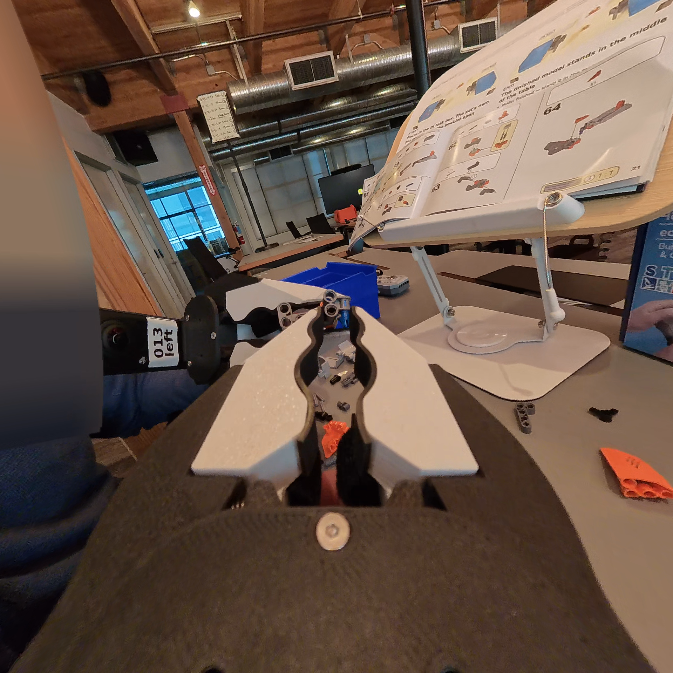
Pixel (272, 443) — depth? A rough figure will do. Reply in plain English.
Roughly 7 cm.
Pixel (605, 380) — depth? A rough figure will do. Reply in plain English.
Roughly 27 cm.
Pixel (639, 639) — depth? A rough figure will do. Reply in plain English.
Roughly 13 cm.
Pixel (318, 413) — depth? A rough figure will do. Reply in plain English.
Roughly 34 cm.
Pixel (81, 116) — depth? A rough figure will do. Reply in plain English.
Roughly 376 cm.
Pixel (158, 324) — depth? A rough figure will do. Reply in plain English.
Roughly 23 cm.
